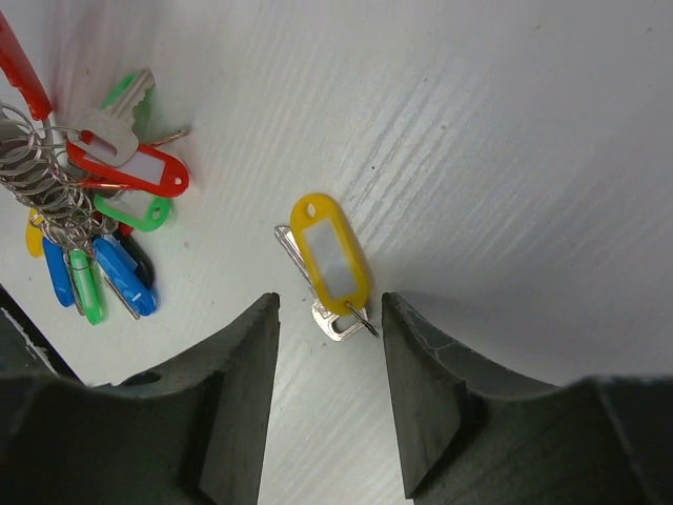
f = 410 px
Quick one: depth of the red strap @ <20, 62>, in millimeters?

195 mm

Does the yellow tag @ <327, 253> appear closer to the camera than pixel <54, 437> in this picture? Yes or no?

no

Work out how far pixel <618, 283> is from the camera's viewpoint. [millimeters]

115 mm

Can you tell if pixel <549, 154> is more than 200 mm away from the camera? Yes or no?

no

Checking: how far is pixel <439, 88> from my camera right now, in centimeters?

12.8 cm

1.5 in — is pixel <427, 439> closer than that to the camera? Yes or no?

no

